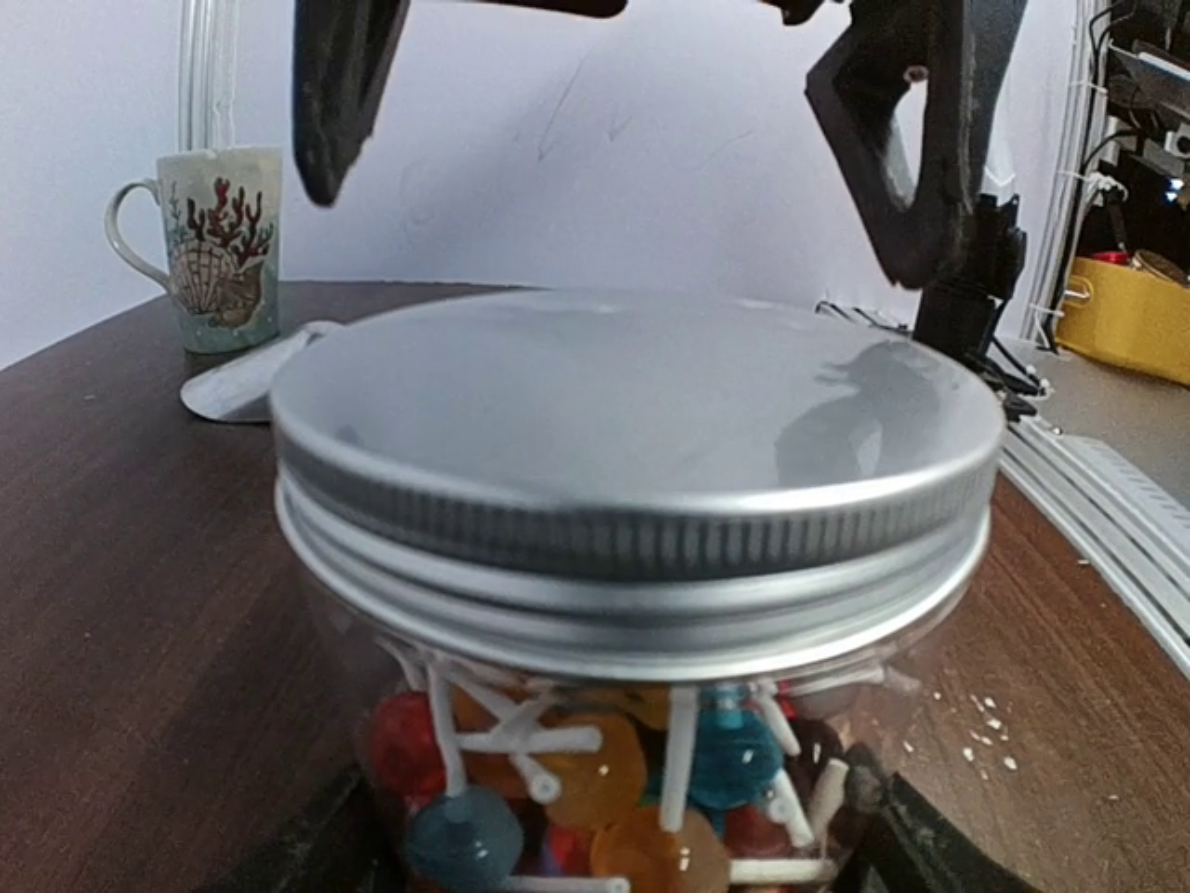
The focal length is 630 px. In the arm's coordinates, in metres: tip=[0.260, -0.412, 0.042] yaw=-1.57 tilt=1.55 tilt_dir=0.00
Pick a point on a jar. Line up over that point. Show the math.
Jar: pixel (638, 549)
Spot straight below the gripper: (605, 880)
Error right in the image: about -0.003 m
Error up in the image: about -0.023 m (measured parallel to the ground, though from here the point appears above the landing spot)
Image right, in the arm's axes = (cos(yaw), sin(yaw)) = (cos(-1.57), sin(-1.57)) = (0.001, -1.000)
Image up, in the arm's axes = (-sin(yaw), cos(yaw)) = (1.000, 0.001)
Move = error right * image right + error up * image up = -0.003 * (0.001, -1.000) + (-0.023) * (1.000, 0.001) = (-0.023, 0.003) m
New position = tip + move = (0.260, -0.412) + (-0.023, 0.003) = (0.237, -0.409) m
Length of the move = sqrt((-0.023)^2 + 0.003^2) = 0.023 m
Lined up before moving (within 0.02 m)? 0.023 >= 0.02, so no
